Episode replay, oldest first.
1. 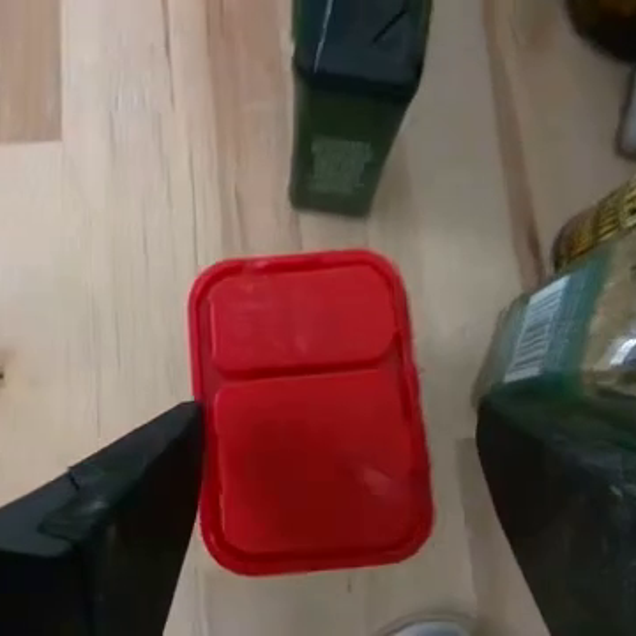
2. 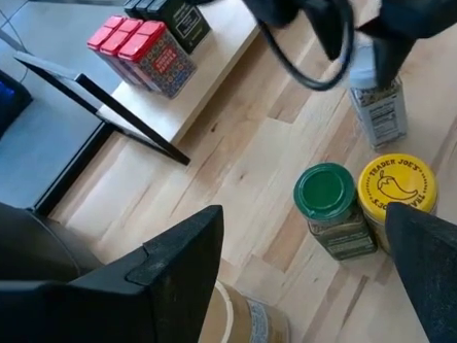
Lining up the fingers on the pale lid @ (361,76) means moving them 7 centimetres to the right and 3 centimetres up.
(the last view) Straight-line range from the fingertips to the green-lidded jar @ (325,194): 13 centimetres.
